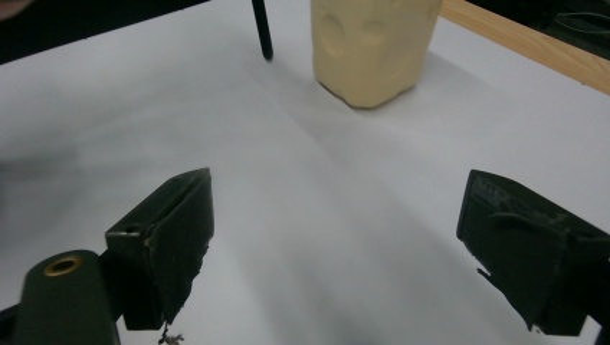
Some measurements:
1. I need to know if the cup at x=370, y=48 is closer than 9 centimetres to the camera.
No
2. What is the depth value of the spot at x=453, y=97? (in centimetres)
29.1 centimetres
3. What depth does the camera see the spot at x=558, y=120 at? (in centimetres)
26.6 centimetres
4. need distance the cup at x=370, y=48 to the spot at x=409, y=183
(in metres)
0.104 metres
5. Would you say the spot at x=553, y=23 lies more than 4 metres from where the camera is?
No
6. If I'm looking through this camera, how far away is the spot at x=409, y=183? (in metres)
0.234 metres
